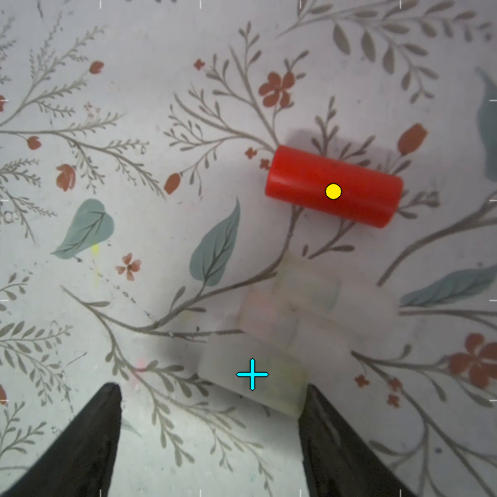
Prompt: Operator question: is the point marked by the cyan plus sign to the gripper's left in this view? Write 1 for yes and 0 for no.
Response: 0

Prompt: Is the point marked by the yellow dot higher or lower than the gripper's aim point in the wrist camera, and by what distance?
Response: Up by 6.2 cm.

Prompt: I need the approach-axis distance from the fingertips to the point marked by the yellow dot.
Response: 2.0 cm.

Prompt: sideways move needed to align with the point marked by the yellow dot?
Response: Right by 3.9 cm.

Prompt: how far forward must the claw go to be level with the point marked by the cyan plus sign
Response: 1.0 cm.

